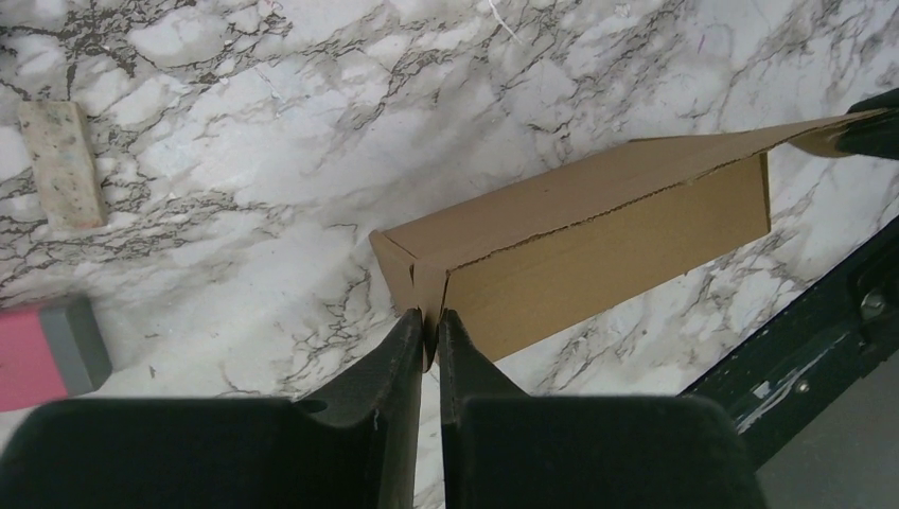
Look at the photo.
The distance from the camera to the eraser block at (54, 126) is 19 cm.
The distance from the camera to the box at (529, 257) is 18 cm.
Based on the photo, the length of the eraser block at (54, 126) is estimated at 5 cm.
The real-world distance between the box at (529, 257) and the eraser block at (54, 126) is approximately 20 cm.
